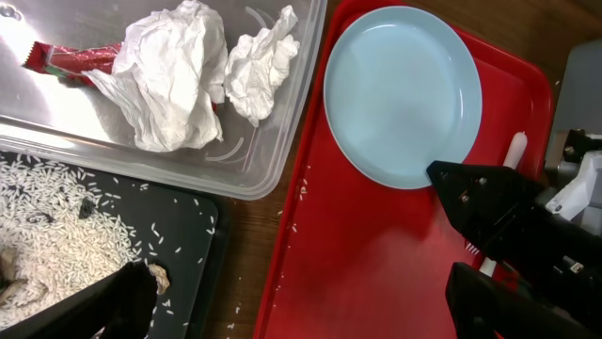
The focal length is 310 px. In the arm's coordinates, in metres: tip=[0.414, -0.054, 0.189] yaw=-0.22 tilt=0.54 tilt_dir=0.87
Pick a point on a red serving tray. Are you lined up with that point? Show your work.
Red serving tray: pixel (369, 250)
Going straight down, the gripper lands at: (243, 209)
Offset right in the image ≈ 0.131 m
Offset up in the image ≈ -0.045 m
Image right, in the arm's axes = (cos(yaw), sin(yaw)) = (cos(-0.22), sin(-0.22)) = (0.976, -0.218)
Image up, in the arm's axes = (-sin(yaw), cos(yaw)) = (0.218, 0.976)
Move = offset right × image right + offset up × image up = 0.131 × (0.976, -0.218) + (-0.045) × (0.218, 0.976) = (0.118, -0.072) m
Goal = tip + move = (0.414, -0.054) + (0.118, -0.072) = (0.532, -0.126) m
Length of the move = √(0.118² + (-0.072)²) = 0.138 m
Lined up (within 0.02 m)? 0.138 ≥ 0.02, so no
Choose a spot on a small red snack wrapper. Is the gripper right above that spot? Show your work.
Small red snack wrapper: pixel (61, 61)
Going straight down, the gripper lands at: (243, 209)
Offset right in the image ≈ -0.137 m
Offset up in the image ≈ 0.115 m
Image right, in the arm's axes = (cos(yaw), sin(yaw)) = (cos(-0.22), sin(-0.22)) = (0.976, -0.218)
Image up, in the arm's axes = (-sin(yaw), cos(yaw)) = (0.218, 0.976)
Move = offset right × image right + offset up × image up = -0.137 × (0.976, -0.218) + 0.115 × (0.218, 0.976) = (-0.109, 0.142) m
Goal = tip + move = (0.414, -0.054) + (-0.109, 0.142) = (0.305, 0.088) m
Length of the move = √((-0.109)² + 0.142²) = 0.179 m
Lined up (within 0.02 m)? 0.179 ≥ 0.02, so no
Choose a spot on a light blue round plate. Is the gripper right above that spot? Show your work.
Light blue round plate: pixel (404, 104)
Going straight down, the gripper lands at: (243, 209)
Offset right in the image ≈ 0.169 m
Offset up in the image ≈ 0.111 m
Image right, in the arm's axes = (cos(yaw), sin(yaw)) = (cos(-0.22), sin(-0.22)) = (0.976, -0.218)
Image up, in the arm's axes = (-sin(yaw), cos(yaw)) = (0.218, 0.976)
Move = offset right × image right + offset up × image up = 0.169 × (0.976, -0.218) + 0.111 × (0.218, 0.976) = (0.189, 0.071) m
Goal = tip + move = (0.414, -0.054) + (0.189, 0.071) = (0.603, 0.017) m
Length of the move = √(0.189² + 0.071²) = 0.202 m
Lined up (within 0.02 m)? 0.202 ≥ 0.02, so no
